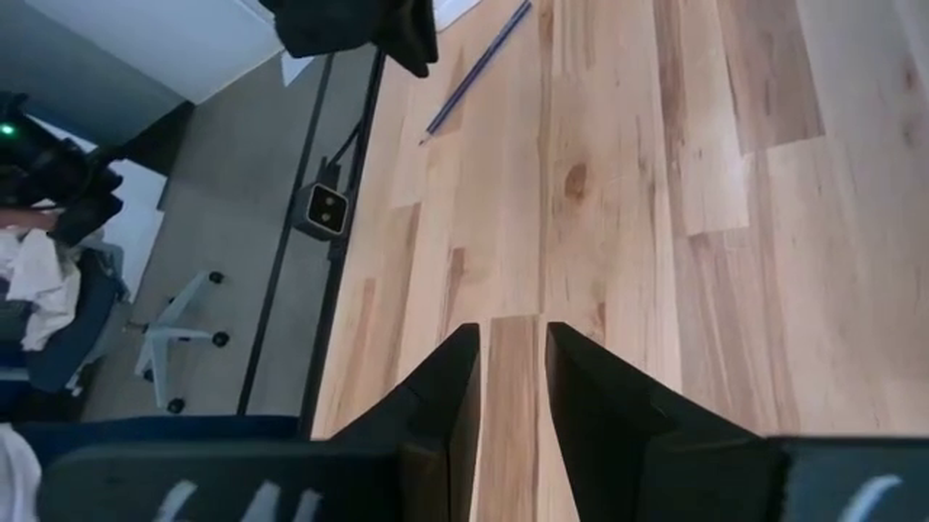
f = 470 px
vertical aim offset for the pencil at pixel column 472, row 77, gripper frame = up 0.063 metres
the pencil at pixel column 472, row 77 distance along gripper axis = 0.410 metres
sideways offset of the pencil at pixel column 472, row 77 from fingertips = left 0.012 metres
